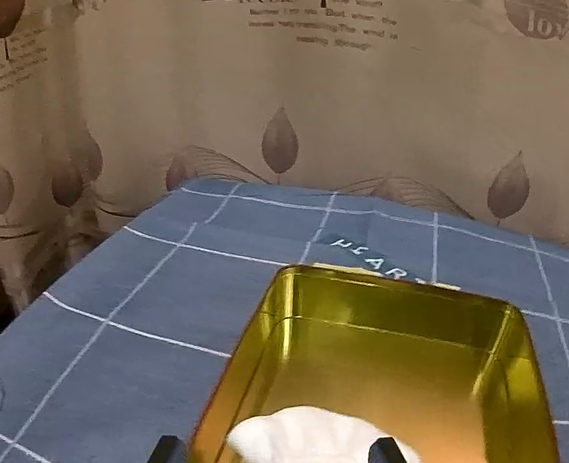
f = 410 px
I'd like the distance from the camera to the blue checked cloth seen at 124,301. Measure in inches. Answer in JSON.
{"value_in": 12.5}
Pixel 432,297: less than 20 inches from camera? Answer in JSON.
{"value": true}
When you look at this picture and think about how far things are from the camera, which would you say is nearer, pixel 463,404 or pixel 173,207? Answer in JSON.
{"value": "pixel 463,404"}
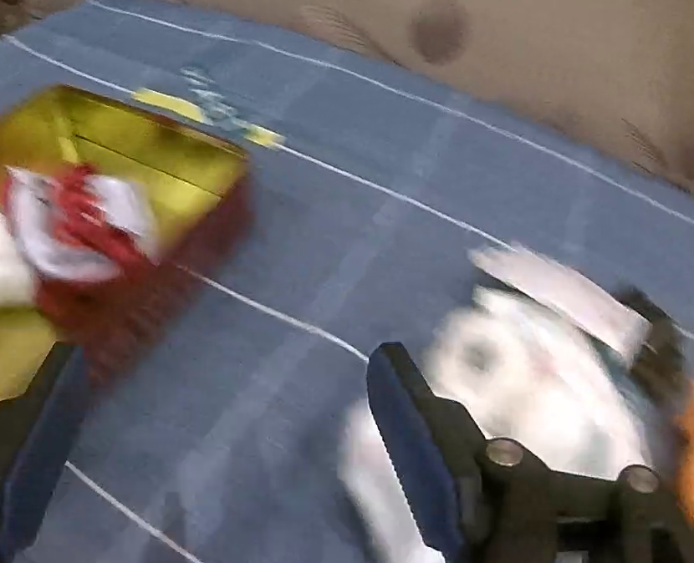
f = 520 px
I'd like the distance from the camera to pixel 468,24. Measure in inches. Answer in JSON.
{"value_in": 15.6}
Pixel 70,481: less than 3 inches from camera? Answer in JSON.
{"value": false}
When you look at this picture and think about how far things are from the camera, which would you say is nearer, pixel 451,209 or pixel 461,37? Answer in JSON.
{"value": "pixel 451,209"}
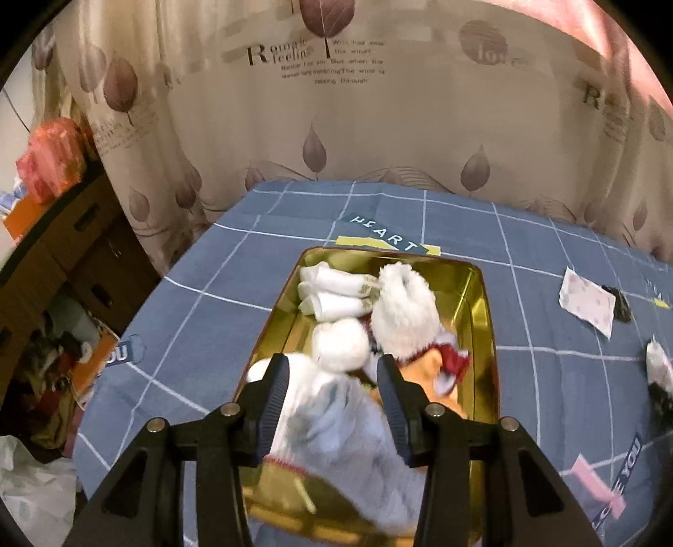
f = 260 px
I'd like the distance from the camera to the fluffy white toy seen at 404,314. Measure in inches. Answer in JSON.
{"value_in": 6.2}
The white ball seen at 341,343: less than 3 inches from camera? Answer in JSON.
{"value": false}
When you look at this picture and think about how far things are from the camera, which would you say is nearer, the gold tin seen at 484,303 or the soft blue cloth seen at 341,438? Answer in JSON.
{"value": "soft blue cloth"}
